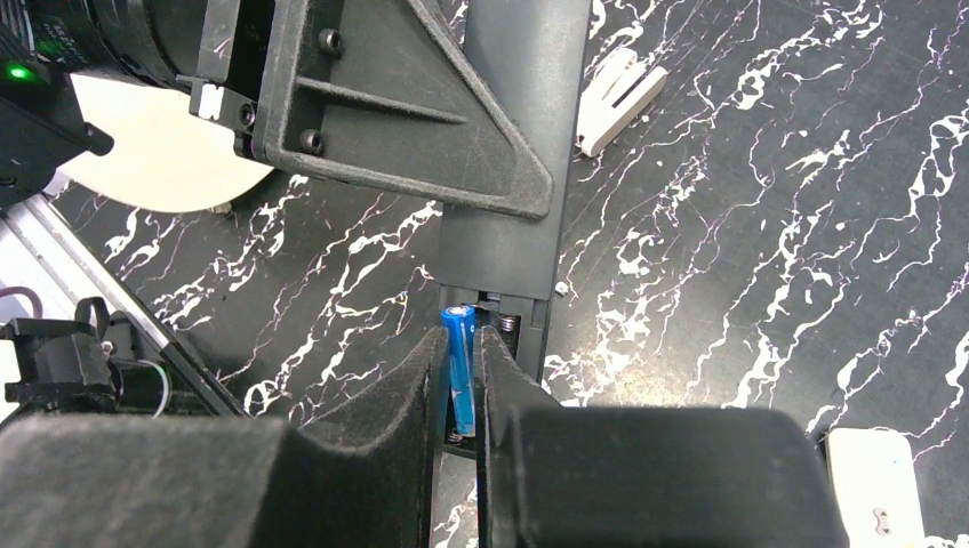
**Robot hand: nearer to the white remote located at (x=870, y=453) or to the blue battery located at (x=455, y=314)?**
blue battery

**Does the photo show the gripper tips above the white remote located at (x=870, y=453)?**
yes

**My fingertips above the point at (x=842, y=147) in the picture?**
no

